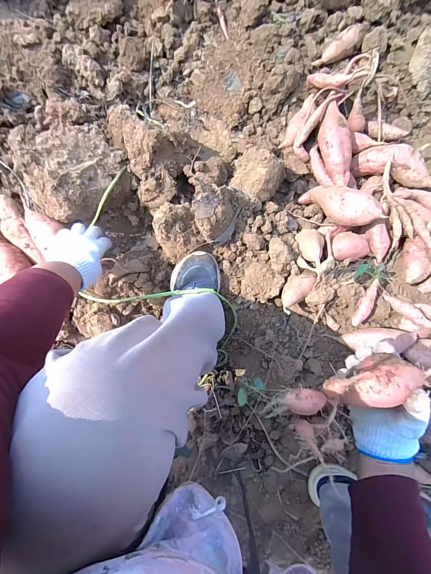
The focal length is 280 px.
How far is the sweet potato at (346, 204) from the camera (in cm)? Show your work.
Edges: (301, 196), (384, 217)
Real span ~ 18.8 cm
Span in the image = sqrt((384 - 301)**2 + (217 - 196)**2) = 86 px
Distance = focal length * real span / span in the image = 280 * 18.8 / 86 = 61.2 cm
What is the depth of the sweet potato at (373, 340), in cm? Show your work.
Edges: (340, 338), (415, 341)
Real span ~ 15.8 cm
Span in the image = sqrt((415 - 340)**2 + (341 - 338)**2) = 75 px
Distance = focal length * real span / span in the image = 280 * 15.8 / 75 = 59.0 cm
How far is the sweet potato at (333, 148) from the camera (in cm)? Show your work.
Edges: (335, 100), (334, 186)
Real span ~ 19.6 cm
Span in the image = sqrt((335 - 334)**2 + (186 - 100)**2) = 86 px
Distance = focal length * real span / span in the image = 280 * 19.6 / 86 = 63.8 cm
